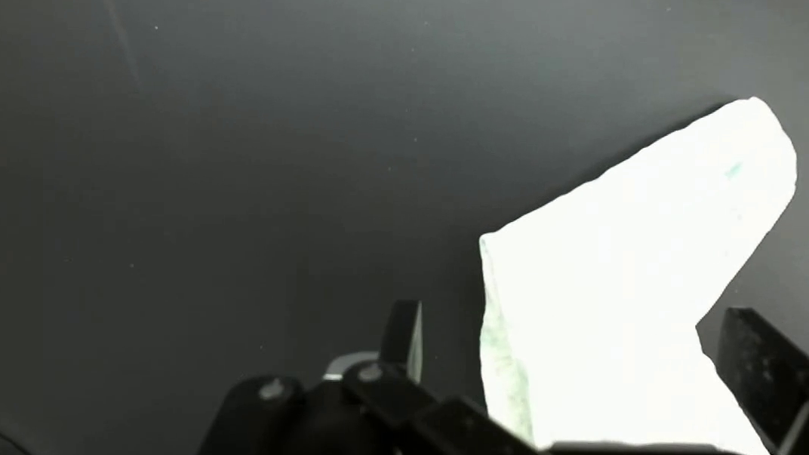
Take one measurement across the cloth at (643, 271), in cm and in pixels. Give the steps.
Actual size ≈ 13.2 cm
Edge pixels: (482, 261), (732, 278)
Size in pixels = √((732 - 482)² + (278 - 261)²) = 251 px
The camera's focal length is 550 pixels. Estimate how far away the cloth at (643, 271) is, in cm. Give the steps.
Distance from the camera = focal length · actual size / size in pixels = 550 · 13.2 / 251 = 28.9 cm
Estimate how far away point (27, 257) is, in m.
0.321
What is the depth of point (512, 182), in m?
0.291
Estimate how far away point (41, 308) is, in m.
0.328
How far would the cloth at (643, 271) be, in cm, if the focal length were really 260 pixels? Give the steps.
Distance from the camera = focal length · actual size / size in pixels = 260 · 13.2 / 251 = 13.7 cm
